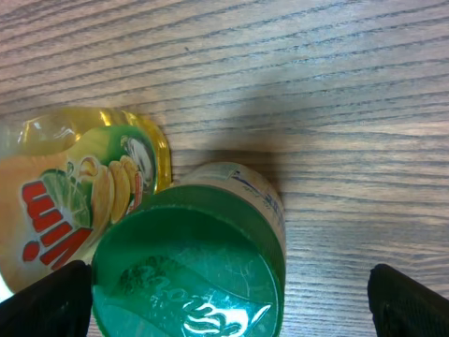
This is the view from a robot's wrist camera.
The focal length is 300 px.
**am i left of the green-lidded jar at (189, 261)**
No

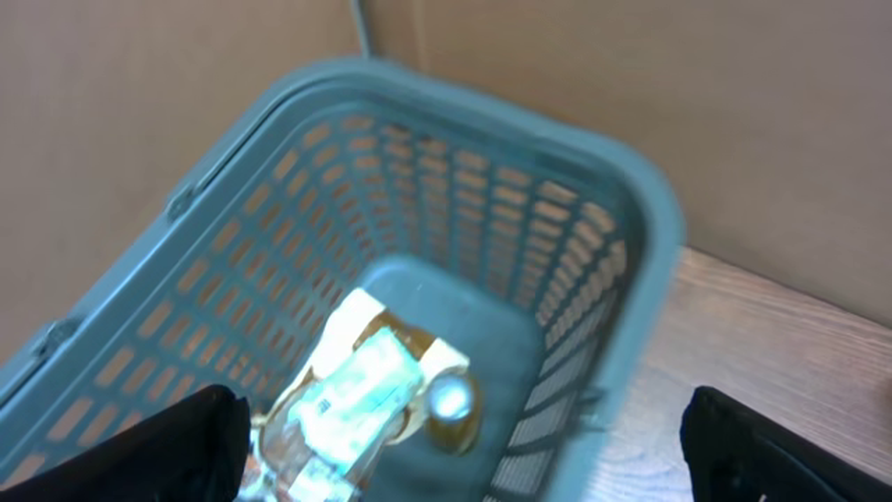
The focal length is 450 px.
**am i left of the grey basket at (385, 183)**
No

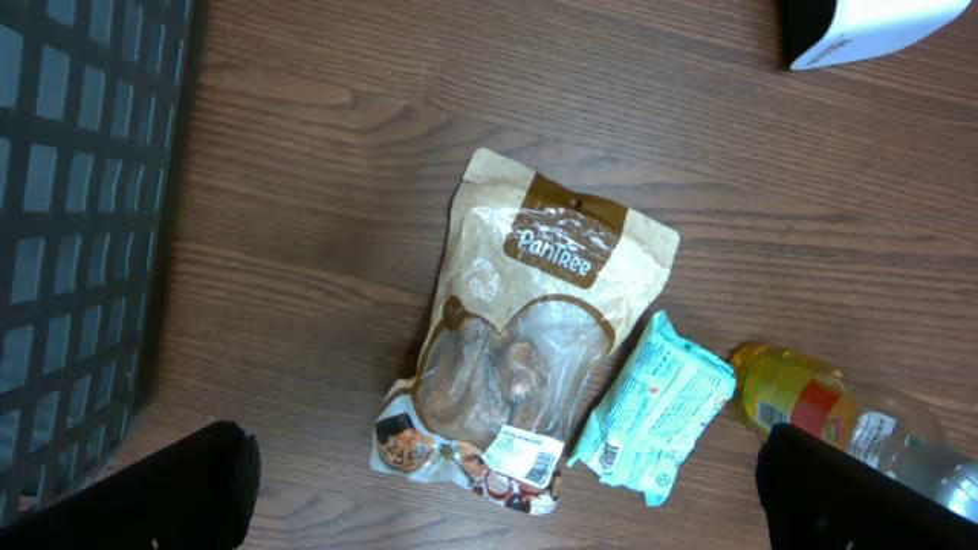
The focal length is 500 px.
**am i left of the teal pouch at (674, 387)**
Yes

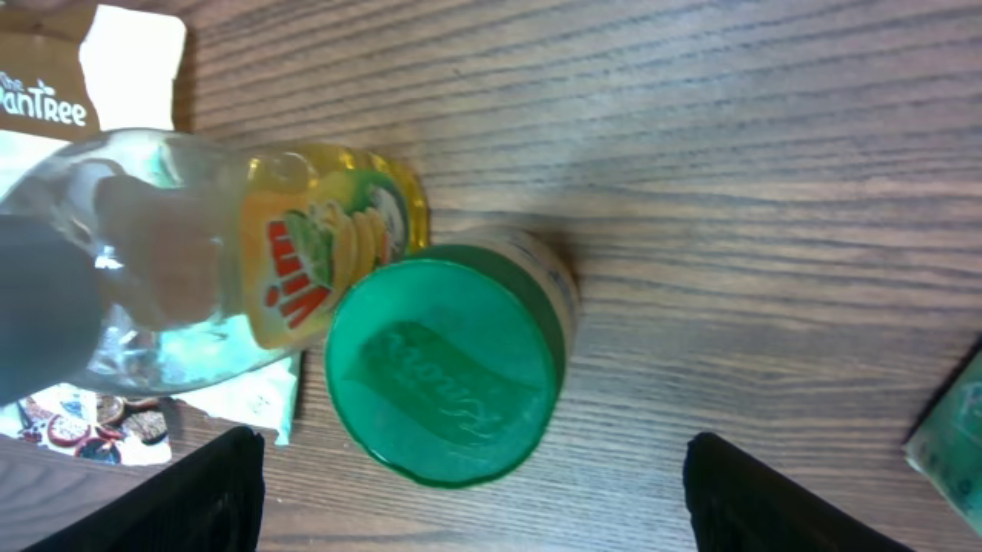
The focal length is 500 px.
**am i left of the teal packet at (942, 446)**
Yes

